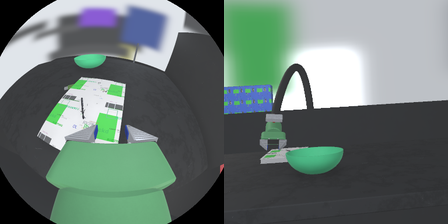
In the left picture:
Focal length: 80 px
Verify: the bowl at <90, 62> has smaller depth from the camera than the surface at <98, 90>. Nope.
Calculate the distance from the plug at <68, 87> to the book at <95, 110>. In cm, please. 13.2 cm.
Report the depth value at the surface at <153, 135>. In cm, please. 14.2 cm.
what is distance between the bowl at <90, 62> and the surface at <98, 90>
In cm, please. 17.5 cm.
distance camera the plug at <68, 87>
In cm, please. 19.9 cm.
